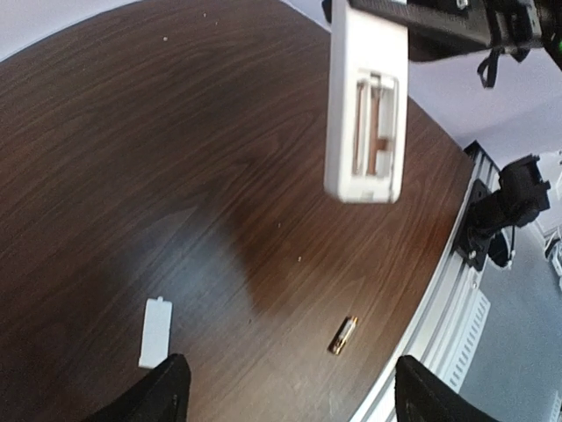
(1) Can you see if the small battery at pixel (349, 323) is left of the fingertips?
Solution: Nope.
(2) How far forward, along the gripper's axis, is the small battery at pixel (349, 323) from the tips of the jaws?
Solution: About 0.162 metres.
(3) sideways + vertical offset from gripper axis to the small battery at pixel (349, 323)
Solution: 0.062 metres to the right / 0.134 metres down.
